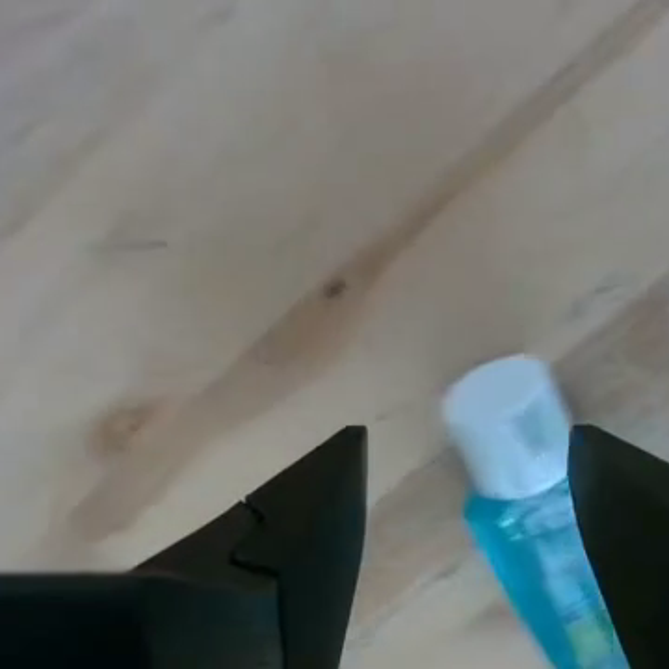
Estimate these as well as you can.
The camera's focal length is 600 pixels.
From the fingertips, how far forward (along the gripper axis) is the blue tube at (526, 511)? ~1.5 centimeters
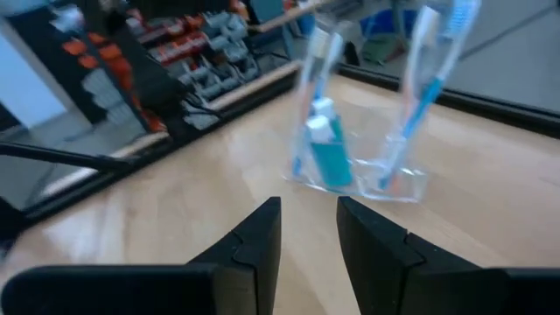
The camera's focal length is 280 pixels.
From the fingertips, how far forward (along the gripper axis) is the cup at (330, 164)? ~21.0 centimeters
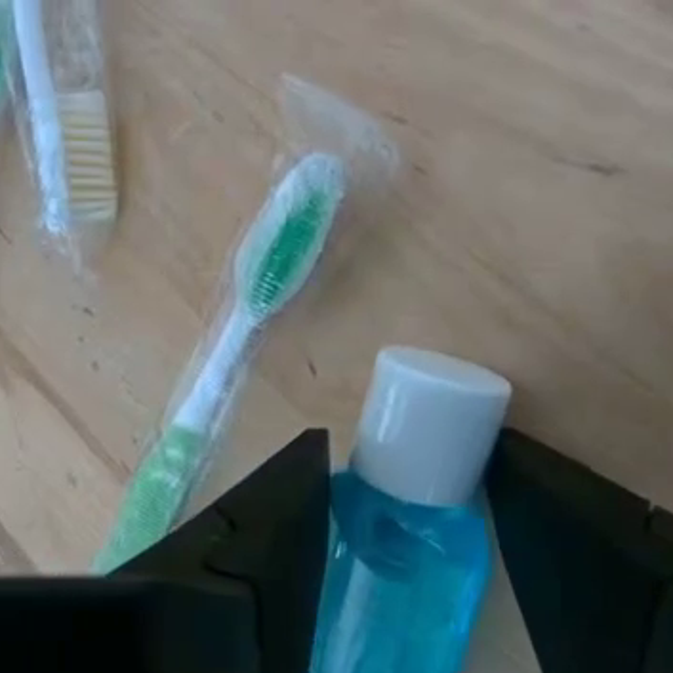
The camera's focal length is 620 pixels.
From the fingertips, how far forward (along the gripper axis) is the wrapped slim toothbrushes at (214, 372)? ~2.5 centimeters
